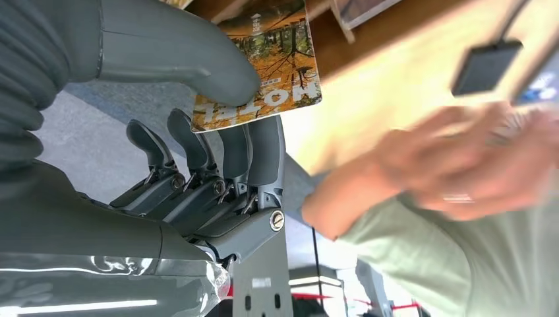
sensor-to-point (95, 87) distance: 122 cm
